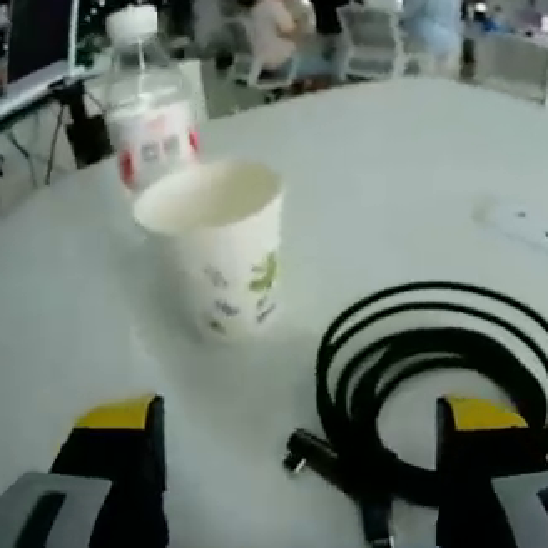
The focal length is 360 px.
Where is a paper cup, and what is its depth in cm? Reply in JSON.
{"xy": [213, 241], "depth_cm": 13.7}
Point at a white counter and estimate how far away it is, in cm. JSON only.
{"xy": [24, 336], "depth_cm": 18.8}
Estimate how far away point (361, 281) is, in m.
0.22
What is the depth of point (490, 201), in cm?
28.7
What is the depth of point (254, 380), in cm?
16.5
